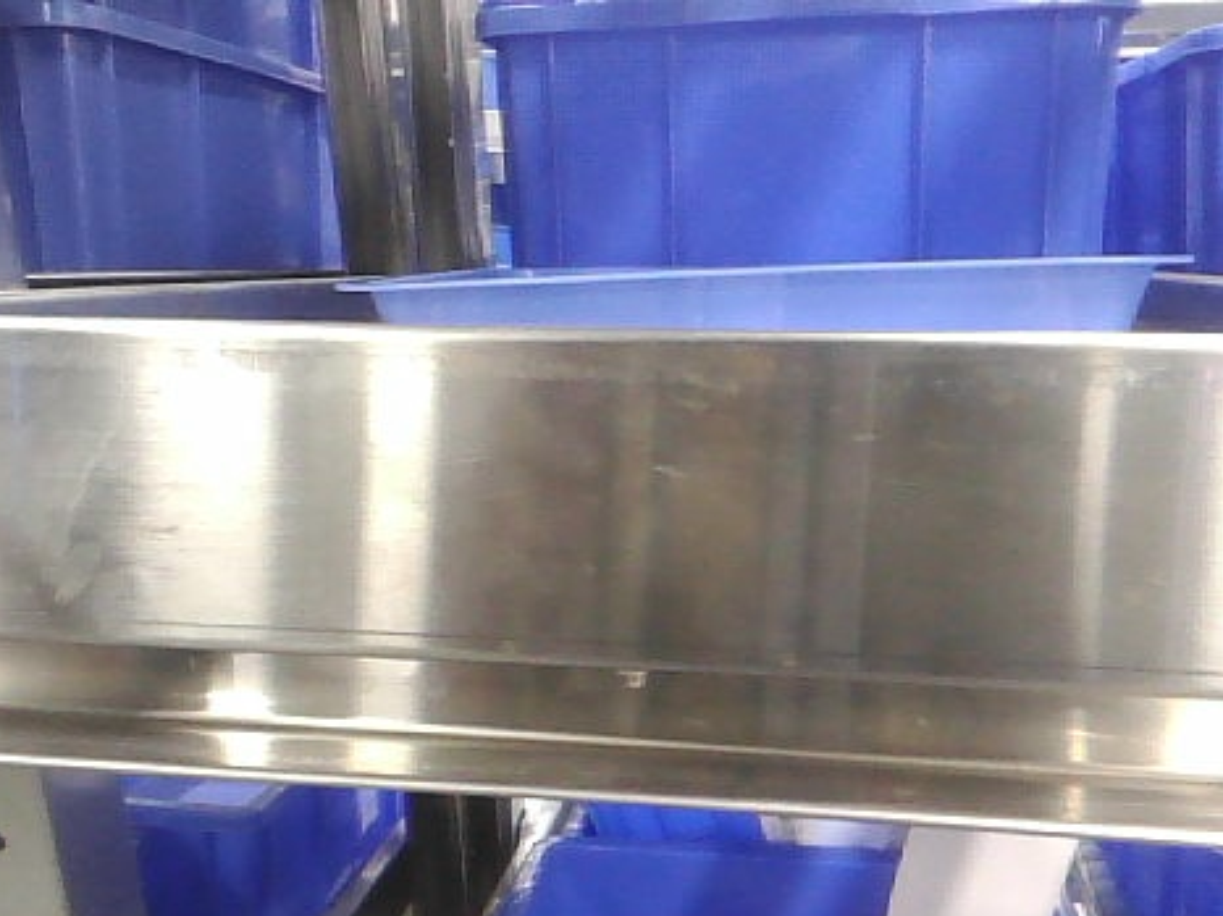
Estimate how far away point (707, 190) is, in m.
0.731
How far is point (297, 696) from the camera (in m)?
0.313
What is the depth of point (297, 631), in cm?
27.5
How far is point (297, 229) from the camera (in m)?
1.044
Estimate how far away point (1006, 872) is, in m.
0.809
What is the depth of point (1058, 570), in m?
0.250
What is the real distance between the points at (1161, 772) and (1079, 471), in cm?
8.1
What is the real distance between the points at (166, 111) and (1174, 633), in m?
0.809
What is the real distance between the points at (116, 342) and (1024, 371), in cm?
18.2
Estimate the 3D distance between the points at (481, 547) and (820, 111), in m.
0.536
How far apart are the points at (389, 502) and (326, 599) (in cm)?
2.6
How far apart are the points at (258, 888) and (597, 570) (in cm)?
79.2
